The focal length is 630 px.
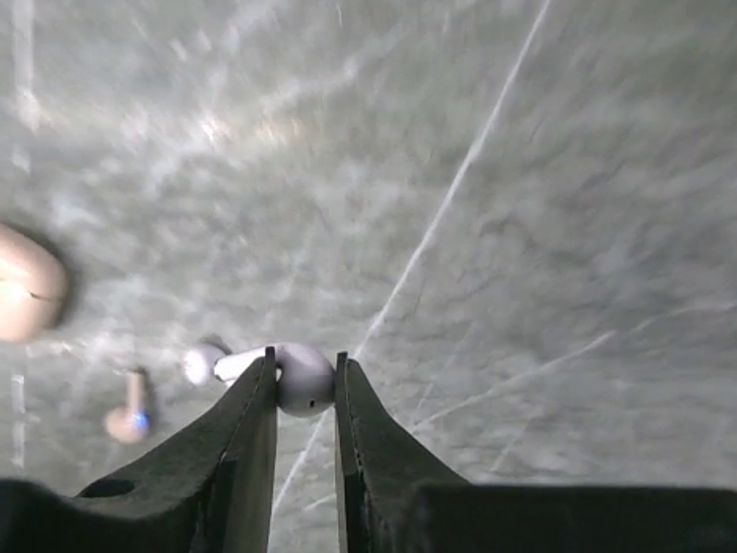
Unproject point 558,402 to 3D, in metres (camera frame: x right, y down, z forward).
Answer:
(0.078, 0.052, 0.262)

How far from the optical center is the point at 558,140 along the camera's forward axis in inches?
9.80

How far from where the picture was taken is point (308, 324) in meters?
0.26

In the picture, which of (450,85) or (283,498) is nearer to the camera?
(450,85)

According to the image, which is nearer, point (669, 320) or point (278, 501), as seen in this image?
point (669, 320)

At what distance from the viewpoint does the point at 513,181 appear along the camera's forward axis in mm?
252

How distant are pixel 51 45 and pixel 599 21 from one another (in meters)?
0.22

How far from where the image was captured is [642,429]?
0.26 metres

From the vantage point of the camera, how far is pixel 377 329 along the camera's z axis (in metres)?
0.26

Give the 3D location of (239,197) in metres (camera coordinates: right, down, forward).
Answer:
(-0.054, -0.033, 0.259)

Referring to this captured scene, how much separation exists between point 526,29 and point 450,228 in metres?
0.08

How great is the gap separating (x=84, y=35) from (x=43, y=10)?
21mm

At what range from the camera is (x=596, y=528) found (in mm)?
33

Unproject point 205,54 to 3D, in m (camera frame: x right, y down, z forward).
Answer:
(-0.067, -0.090, 0.253)

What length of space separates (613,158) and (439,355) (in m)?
0.10

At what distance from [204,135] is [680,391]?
0.22 meters

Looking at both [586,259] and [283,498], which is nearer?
[586,259]

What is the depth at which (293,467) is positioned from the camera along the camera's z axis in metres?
0.27

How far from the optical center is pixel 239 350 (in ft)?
0.88

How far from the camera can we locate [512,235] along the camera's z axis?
0.25 meters

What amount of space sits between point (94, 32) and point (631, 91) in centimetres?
21.6
